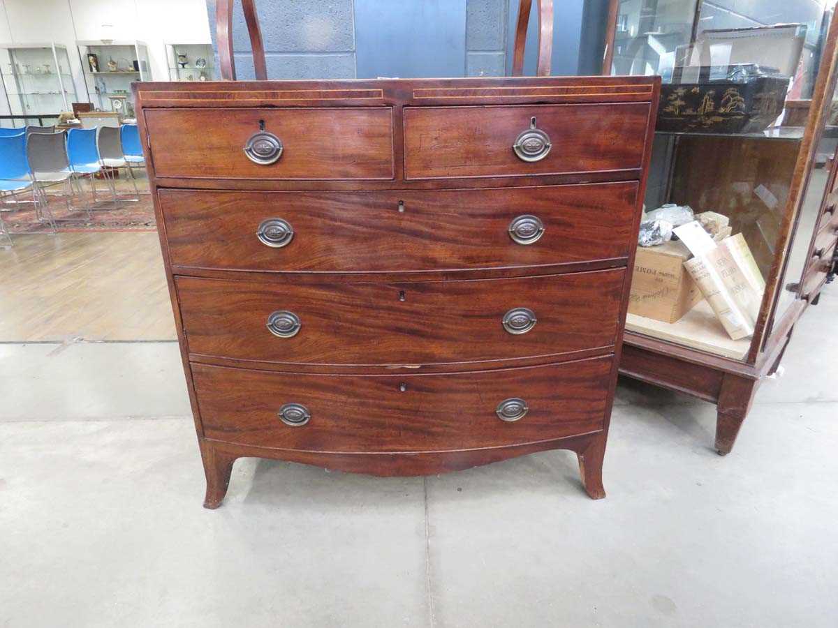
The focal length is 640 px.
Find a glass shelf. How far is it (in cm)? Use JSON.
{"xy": [760, 135], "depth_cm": 166.1}
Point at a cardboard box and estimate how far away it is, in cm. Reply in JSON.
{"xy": [663, 283], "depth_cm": 172.1}
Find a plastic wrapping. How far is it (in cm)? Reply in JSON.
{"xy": [672, 214], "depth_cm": 181.8}
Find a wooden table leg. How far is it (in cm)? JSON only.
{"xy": [732, 409], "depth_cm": 158.2}
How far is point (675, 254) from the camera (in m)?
1.673
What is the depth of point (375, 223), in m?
1.179
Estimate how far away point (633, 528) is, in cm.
140.4
